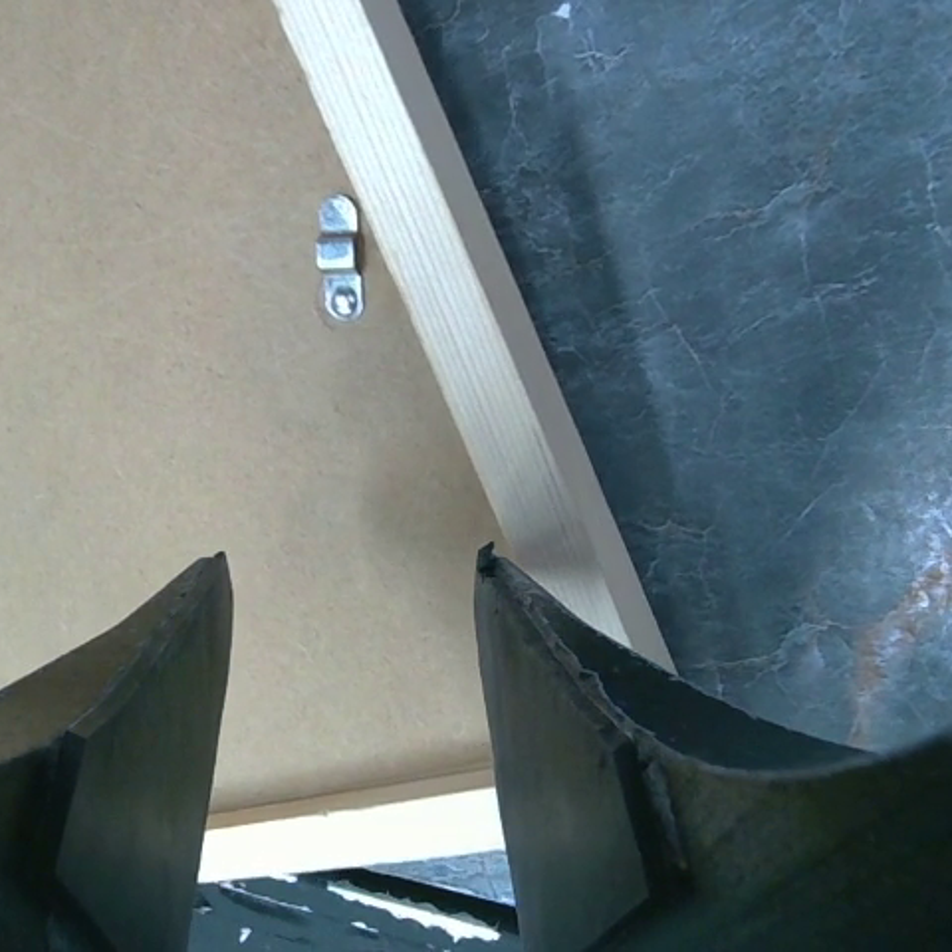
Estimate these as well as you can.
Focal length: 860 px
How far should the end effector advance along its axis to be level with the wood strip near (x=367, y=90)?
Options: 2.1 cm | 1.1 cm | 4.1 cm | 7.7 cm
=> 7.7 cm
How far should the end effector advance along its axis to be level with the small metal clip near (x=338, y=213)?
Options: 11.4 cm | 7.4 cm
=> 7.4 cm
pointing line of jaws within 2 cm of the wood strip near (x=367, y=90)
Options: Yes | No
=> No
